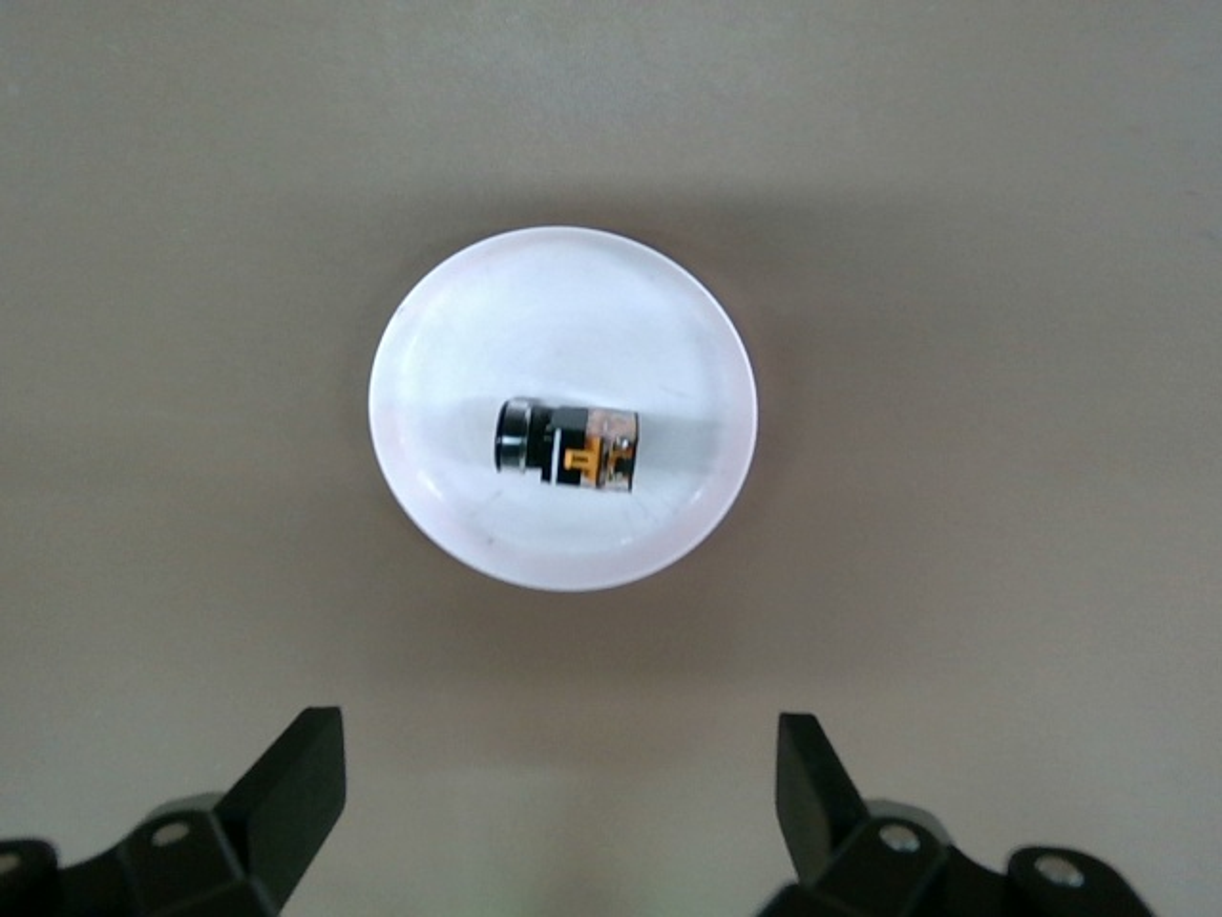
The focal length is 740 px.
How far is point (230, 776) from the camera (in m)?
0.47
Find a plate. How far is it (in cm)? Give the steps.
Position in the image: (575, 316)
Edges: (369, 408), (755, 408)
Apparent span = 755 − 369 = 386 px
True span ≈ 18.6 cm
Depth = focal length × true span / apparent span = 740 × 18.6 / 386 = 35.7 cm
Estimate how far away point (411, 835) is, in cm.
48.7
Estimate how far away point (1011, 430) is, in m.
0.38
